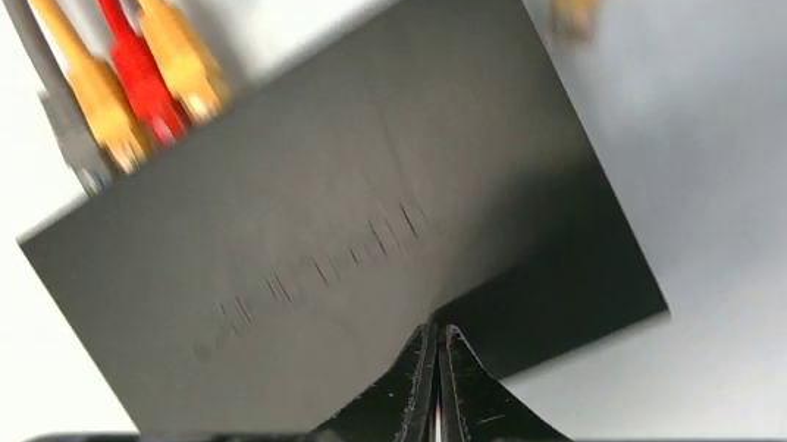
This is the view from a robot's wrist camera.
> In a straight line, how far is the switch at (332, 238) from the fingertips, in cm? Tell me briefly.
About 3.7 centimetres from the switch at (332, 238).
